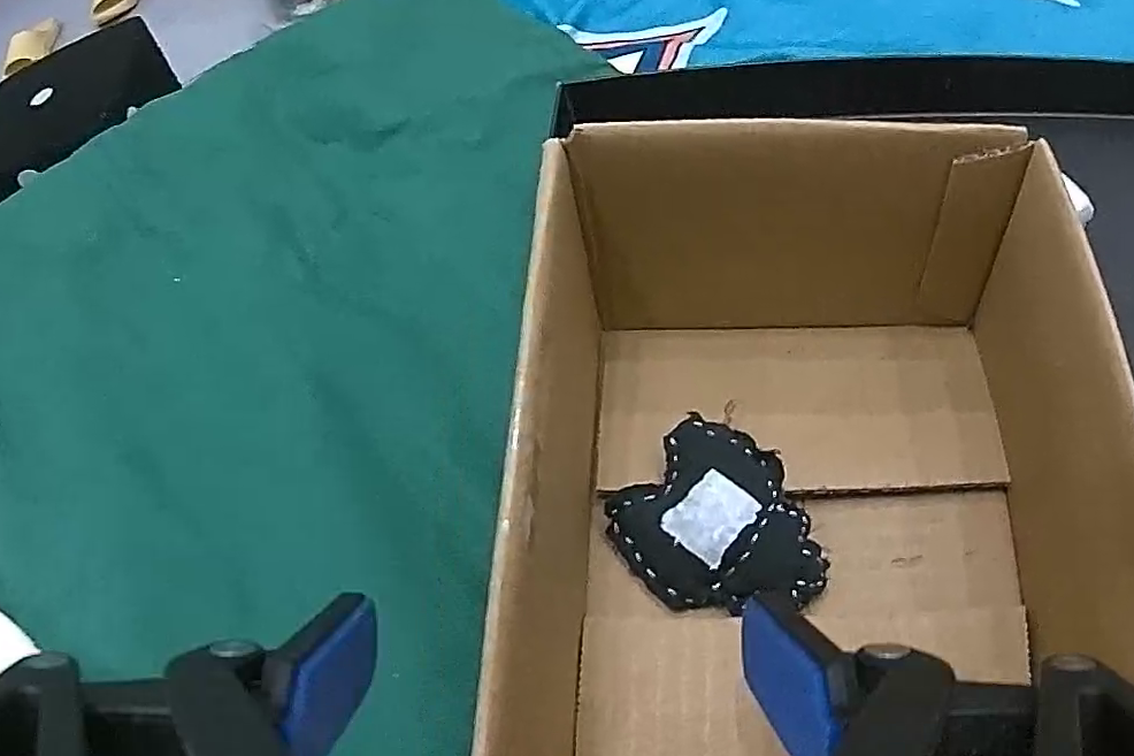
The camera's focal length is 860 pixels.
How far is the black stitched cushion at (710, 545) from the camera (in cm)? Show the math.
Physical size ≈ 5.3 cm
Edges: (658, 598), (783, 473)
Size in pixels = √((783 − 658)² + (598 − 473)²) = 177 px
Distance from the camera = focal length × physical size ÷ size in pixels = 860 × 5.3 ÷ 177 = 25.8 cm
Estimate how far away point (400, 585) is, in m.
0.29
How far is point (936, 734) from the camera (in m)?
0.08
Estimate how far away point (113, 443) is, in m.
0.35
